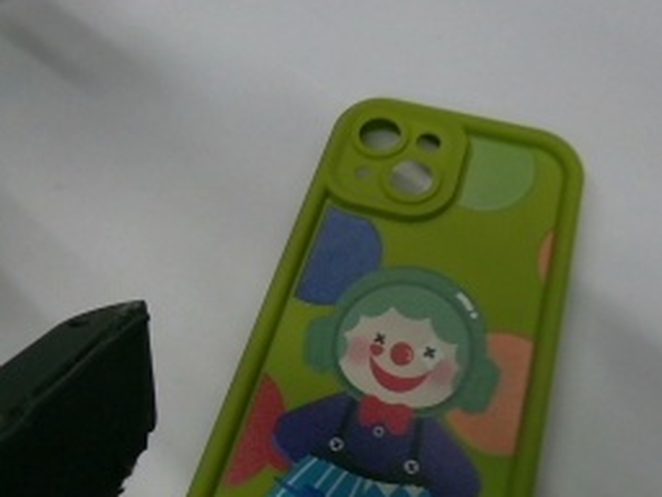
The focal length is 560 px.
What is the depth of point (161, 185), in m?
0.181
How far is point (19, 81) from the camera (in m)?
0.205
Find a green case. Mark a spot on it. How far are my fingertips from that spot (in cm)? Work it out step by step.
Where the fingertips would meet: pixel (409, 312), depth ≈ 11.2 cm
Green case: pixel (363, 490), depth ≈ 12.8 cm
Ahead = object depth - fingertip depth = 12.8 - 11.2 = 1.6 cm
Right of the fingertips ≈ -0.9 cm
Down from the fingertips ≈ 4.2 cm
Total distance = sqrt(ahead^2 + right^2 + down^2) = sqrt(1.6^2 + (-0.9)^2 + 4.2^2) = 4.6 cm
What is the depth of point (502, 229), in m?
0.156
